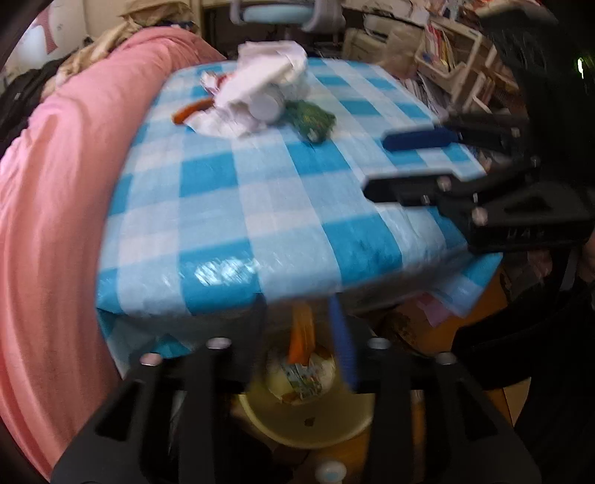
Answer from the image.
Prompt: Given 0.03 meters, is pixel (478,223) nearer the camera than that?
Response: Nope.

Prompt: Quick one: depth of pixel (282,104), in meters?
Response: 0.23 meters.

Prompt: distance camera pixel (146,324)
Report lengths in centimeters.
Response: 16 centimeters.

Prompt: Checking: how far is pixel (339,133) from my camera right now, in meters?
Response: 0.25 meters.

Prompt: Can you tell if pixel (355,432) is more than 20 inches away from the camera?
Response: Nope.

